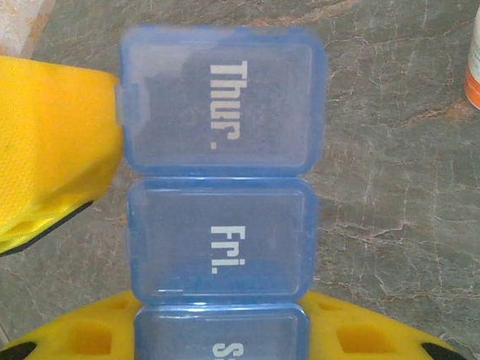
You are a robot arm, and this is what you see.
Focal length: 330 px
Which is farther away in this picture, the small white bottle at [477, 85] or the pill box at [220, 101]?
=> small white bottle
